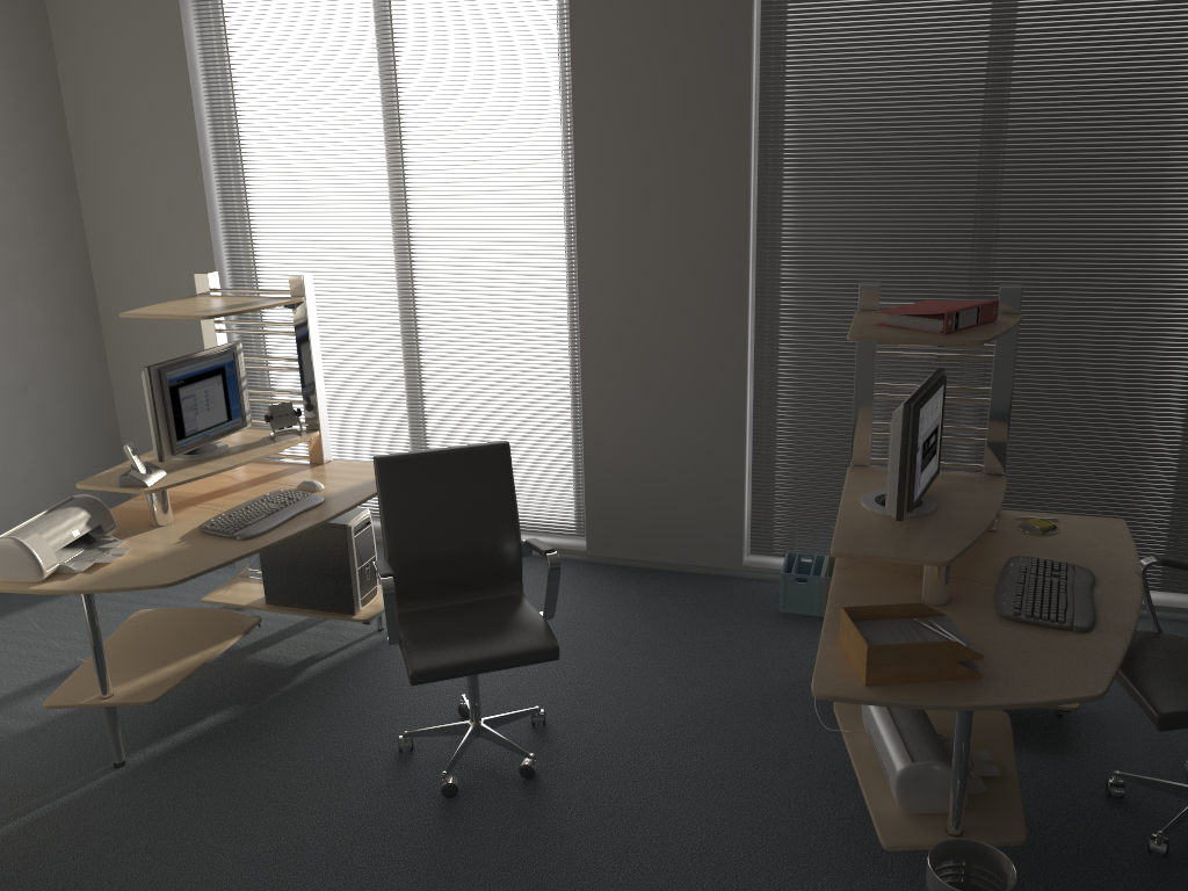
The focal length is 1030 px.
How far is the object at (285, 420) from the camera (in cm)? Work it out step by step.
Edges: (264, 419), (301, 420)
True span ≈ 15.7 cm
Apparent span = √((301 - 264)² + (420 - 419)²) = 37 px
Distance from the camera = focal length × true span / apparent span = 1030 × 15.7 / 37 = 437.1 cm
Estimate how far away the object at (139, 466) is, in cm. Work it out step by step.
Edges: (121, 475), (165, 475)
True span ≈ 16.7 cm
Apparent span = 165 - 121 = 44 px
Distance from the camera = focal length × true span / apparent span = 1030 × 16.7 / 44 = 390.9 cm
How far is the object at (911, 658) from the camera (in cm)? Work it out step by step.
Edges: (846, 657), (982, 657)
True span ≈ 36.4 cm
Apparent span = 982 - 846 = 136 px
Distance from the camera = focal length × true span / apparent span = 1030 × 36.4 / 136 = 275.7 cm
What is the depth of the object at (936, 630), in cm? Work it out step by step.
Edges: (915, 617), (963, 642)
True span ≈ 14.6 cm
Apparent span = √((963 - 915)² + (642 - 617)²) = 54 px
Distance from the camera = focal length × true span / apparent span = 1030 × 14.6 / 54 = 278.5 cm
